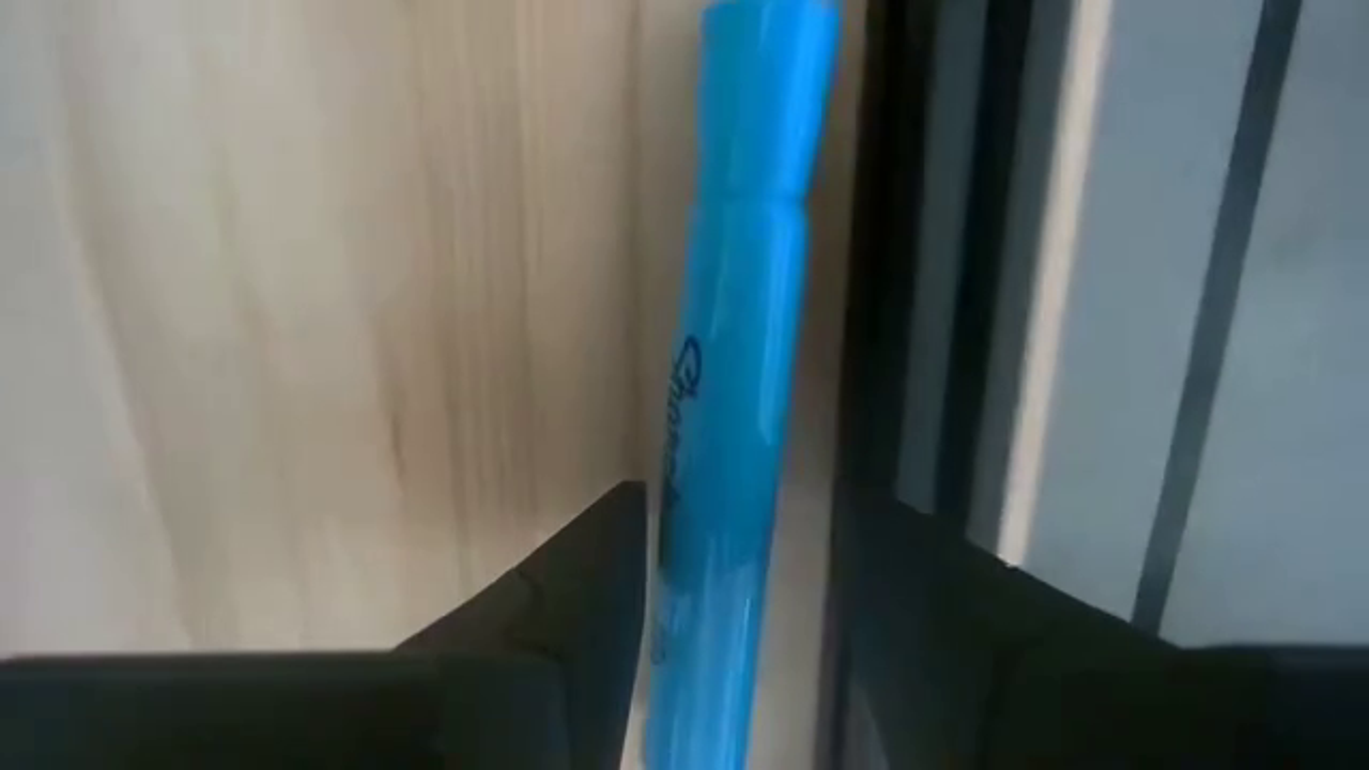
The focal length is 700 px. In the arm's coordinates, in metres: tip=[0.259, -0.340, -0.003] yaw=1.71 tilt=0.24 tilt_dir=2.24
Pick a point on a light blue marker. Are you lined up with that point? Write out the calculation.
Light blue marker: at (739, 364)
Going straight down, the gripper lands at: (744, 507)
Offset right in the image: about -0.005 m
Offset up in the image: about 0.026 m
Image right, in the arm's axes = (cos(yaw), sin(yaw)) = (cos(1.71), sin(1.71)) = (-0.139, 0.990)
Image up, in the arm's axes = (-sin(yaw), cos(yaw)) = (-0.990, -0.139)
Move = offset right * image right + offset up * image up = -0.005 * (-0.139, 0.990) + 0.026 * (-0.990, -0.139) = (-0.025, -0.009) m
New position = tip + move = (0.259, -0.340) + (-0.025, -0.009) = (0.234, -0.349) m
Distance to move = sqrt((-0.025)^2 + (-0.009)^2) = 0.027 m
Lined up (within 0.02 m)? 0.027 >= 0.02, so no
